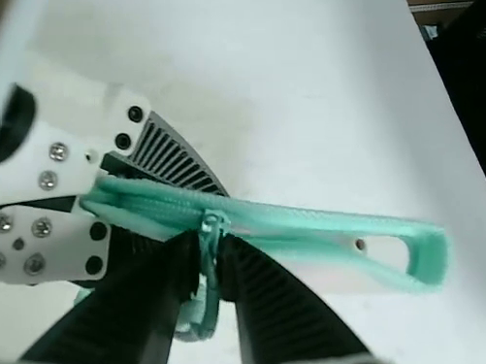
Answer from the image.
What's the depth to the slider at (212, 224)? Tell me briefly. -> Around 14.5 centimeters.
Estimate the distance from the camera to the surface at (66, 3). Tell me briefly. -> 37.0 centimeters.
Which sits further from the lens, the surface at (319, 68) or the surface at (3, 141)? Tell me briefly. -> Farther: the surface at (319, 68)
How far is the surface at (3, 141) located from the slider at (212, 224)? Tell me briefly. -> ~6.7 centimeters
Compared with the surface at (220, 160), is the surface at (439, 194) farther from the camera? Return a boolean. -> true
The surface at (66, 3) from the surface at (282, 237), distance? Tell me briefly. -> About 31.8 centimeters apart.
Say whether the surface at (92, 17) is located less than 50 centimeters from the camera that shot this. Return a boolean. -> true
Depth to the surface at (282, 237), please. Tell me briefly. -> Around 16.2 centimeters.
